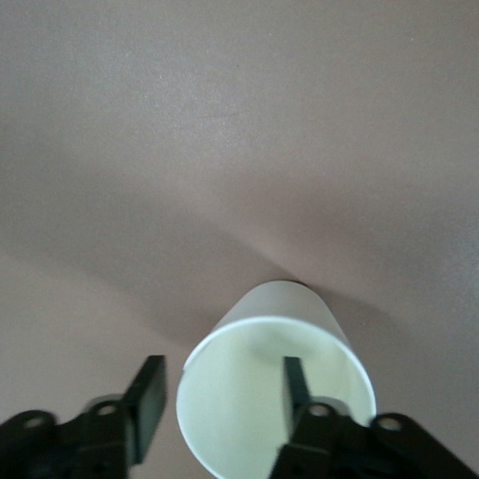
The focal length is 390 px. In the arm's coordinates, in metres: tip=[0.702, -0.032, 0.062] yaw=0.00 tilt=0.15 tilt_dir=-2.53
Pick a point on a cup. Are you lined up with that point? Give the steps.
Cup: at (273, 338)
Spot straight below the gripper: (242, 330)
Offset right in the image ≈ 0.018 m
Offset up in the image ≈ -0.005 m
Image right, in the arm's axes = (cos(yaw), sin(yaw)) = (cos(0.00), sin(0.00)) = (1.000, 0.000)
Image up, in the arm's axes = (-sin(yaw), cos(yaw)) = (0.000, 1.000)
Move = offset right * image right + offset up * image up = 0.018 * (1.000, 0.000) + (-0.005) * (0.000, 1.000) = (0.018, -0.005) m
New position = tip + move = (0.702, -0.032) + (0.018, -0.005) = (0.720, -0.037) m
Length of the move = sqrt(0.018^2 + (-0.005)^2) = 0.019 m
Lined up (within 0.02 m)? 0.019 < 0.02, so yes
